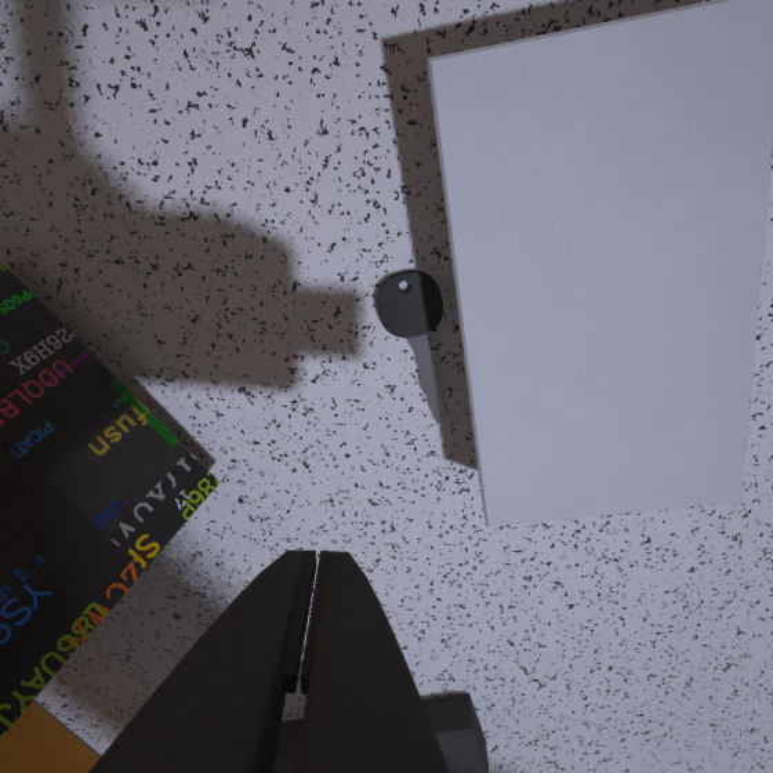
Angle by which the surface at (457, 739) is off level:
0°
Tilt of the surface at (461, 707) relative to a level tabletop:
90°
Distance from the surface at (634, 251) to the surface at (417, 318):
0.07 meters
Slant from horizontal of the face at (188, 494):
62°
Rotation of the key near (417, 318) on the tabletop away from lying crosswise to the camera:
75°
